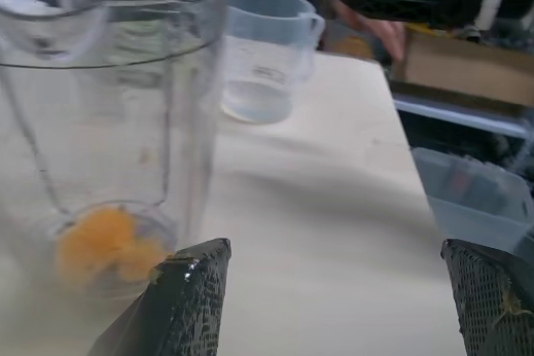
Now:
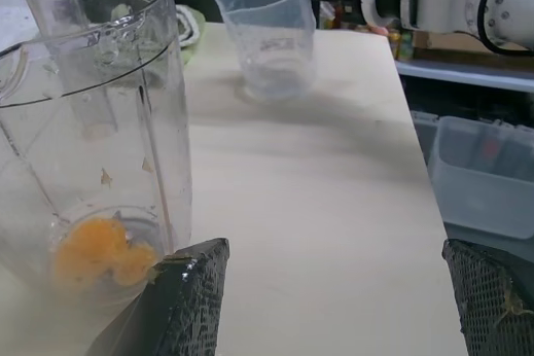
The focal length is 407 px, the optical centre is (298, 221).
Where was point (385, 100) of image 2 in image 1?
[378, 122]
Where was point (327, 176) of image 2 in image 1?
[325, 190]
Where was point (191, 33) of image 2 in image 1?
hidden
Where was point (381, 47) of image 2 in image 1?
[374, 71]
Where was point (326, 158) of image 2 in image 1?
[324, 173]
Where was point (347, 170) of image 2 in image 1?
[344, 185]
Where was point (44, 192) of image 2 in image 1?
[67, 171]
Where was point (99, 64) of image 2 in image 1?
[154, 37]
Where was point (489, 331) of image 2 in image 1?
on the gripper
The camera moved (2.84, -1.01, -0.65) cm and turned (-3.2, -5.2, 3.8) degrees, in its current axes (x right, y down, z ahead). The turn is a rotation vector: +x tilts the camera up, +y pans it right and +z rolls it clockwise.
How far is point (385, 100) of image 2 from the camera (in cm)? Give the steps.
In image 1: (378, 122)
Lens distortion: small
Corrected for the turn = (378, 122) rotated by (3.2, 5.2, -3.8) degrees = (411, 89)
Parallax in x = 411 - 385 = 26 px
Pixels from centre = 411 - 298 = 113 px
Depth = (focal length × move right - pixels from centre × move ahead) / parallax = (407 × 2.84 - 113 × (-0.65)) / 26 = (1155.88 - (-73.45)) / 26 = 1229.33 / 26 = 47.3 cm
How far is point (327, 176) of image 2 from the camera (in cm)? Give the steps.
In image 1: (325, 190)
Lens distortion: small
Corrected for the turn = (325, 190) rotated by (3.2, 5.2, -3.8) degrees = (360, 164)
Parallax in x = 360 - 327 = 33 px
Pixels from centre = 360 - 298 = 62 px
Depth = (focal length × move right - pixels from centre × move ahead) / parallax = (407 × 2.84 - 62 × (-0.65)) / 33 = (1155.88 - (-40.3)) / 33 = 1196.18 / 33 = 36.2 cm
